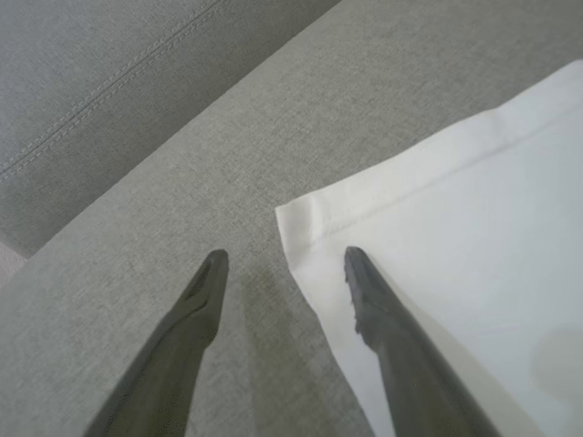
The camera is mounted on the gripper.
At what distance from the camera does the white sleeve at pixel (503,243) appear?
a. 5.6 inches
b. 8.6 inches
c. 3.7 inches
c
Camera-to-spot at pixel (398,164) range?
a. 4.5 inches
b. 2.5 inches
a
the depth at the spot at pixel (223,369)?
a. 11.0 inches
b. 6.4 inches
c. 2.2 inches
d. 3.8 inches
d
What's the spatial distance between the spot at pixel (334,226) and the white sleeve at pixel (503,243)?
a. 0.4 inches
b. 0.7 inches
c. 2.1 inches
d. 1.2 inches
c
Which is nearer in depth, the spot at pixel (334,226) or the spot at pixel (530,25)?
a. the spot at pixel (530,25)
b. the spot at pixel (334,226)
b
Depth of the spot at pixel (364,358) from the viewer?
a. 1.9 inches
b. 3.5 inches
b
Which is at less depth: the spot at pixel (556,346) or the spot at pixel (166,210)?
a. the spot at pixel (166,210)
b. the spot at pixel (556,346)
b
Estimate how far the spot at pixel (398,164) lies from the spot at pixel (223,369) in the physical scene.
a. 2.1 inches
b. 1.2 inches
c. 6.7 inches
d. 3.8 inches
d
